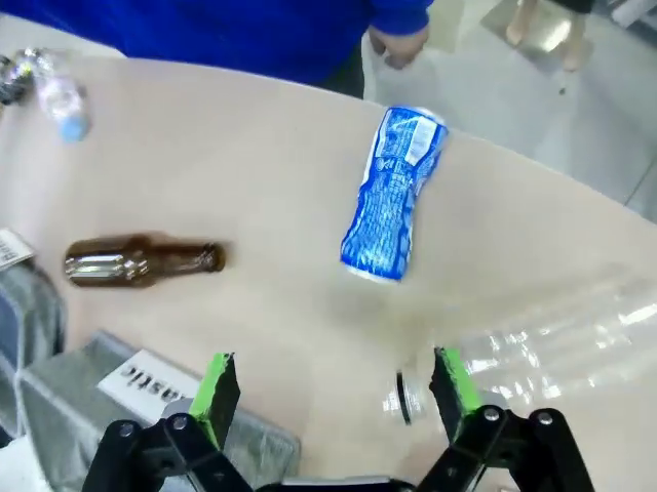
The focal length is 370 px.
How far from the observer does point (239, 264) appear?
0.335m

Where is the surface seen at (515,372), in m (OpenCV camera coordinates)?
(0.160, 0.103, 0.278)

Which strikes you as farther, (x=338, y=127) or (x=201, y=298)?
(x=201, y=298)

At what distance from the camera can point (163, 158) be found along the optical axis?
0.357 metres

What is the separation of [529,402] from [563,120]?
1.107 metres

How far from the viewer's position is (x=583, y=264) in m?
0.264

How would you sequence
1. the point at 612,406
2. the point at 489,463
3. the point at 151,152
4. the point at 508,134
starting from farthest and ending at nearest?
the point at 508,134 > the point at 151,152 > the point at 612,406 > the point at 489,463

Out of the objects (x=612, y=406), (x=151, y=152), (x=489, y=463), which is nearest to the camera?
(x=489, y=463)

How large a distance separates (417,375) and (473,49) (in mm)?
1192

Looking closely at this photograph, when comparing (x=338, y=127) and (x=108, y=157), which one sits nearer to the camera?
(x=338, y=127)

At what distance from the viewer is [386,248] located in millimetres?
255

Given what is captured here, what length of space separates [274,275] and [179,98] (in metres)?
0.220

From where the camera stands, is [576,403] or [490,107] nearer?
[576,403]

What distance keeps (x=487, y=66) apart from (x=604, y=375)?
1.133 m

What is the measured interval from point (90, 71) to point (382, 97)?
3.117 feet

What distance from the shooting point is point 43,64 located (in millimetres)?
370

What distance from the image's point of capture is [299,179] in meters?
0.322

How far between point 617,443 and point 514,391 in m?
0.146

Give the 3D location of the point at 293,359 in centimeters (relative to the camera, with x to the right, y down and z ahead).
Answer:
(-3.2, 9.6, 32.4)

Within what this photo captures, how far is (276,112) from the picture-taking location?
328mm

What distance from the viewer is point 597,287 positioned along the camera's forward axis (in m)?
0.260

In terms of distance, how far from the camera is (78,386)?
27.9cm

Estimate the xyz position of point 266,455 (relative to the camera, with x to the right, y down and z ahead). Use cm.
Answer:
(-5.6, 18.3, 29.6)
